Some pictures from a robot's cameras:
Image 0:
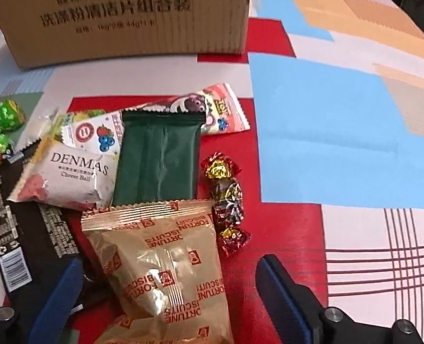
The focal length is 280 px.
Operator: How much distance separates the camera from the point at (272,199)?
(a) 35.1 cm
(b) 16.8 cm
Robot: b
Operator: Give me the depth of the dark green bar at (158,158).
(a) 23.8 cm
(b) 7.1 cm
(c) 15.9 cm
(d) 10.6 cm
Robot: c
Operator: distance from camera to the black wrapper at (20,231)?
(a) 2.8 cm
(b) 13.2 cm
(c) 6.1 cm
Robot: b
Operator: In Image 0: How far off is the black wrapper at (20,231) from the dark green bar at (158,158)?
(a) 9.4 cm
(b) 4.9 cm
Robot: a
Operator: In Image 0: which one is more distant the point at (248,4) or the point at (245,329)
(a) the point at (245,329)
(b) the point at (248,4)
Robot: b
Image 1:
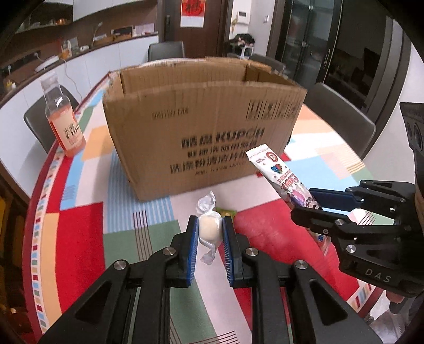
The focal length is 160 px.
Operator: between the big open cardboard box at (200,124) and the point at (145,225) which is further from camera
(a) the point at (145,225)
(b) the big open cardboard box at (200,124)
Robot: a
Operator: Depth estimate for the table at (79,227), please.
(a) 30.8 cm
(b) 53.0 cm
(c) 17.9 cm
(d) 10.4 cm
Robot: c
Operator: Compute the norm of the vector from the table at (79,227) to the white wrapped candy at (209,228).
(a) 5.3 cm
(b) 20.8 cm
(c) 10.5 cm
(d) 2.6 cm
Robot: b
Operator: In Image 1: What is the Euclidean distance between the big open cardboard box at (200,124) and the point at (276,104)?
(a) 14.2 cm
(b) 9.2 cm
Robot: b
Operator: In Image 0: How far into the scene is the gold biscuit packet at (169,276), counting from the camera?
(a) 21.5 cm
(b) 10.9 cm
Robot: b
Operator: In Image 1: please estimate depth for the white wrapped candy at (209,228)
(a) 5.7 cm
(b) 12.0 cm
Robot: b
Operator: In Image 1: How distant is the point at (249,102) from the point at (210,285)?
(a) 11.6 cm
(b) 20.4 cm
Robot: b
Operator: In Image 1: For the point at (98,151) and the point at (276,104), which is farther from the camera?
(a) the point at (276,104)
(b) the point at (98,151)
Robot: b
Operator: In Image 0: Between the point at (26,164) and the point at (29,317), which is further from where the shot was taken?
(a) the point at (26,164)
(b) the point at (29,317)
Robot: a
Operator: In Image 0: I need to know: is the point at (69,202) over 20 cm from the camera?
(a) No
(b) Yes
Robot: a
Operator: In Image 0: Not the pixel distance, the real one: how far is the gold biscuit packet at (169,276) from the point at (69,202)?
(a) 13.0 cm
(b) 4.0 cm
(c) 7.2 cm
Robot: c
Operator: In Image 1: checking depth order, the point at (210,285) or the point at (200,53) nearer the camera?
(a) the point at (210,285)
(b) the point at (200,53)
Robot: a
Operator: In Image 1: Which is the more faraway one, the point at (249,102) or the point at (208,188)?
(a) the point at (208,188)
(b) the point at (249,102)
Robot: a
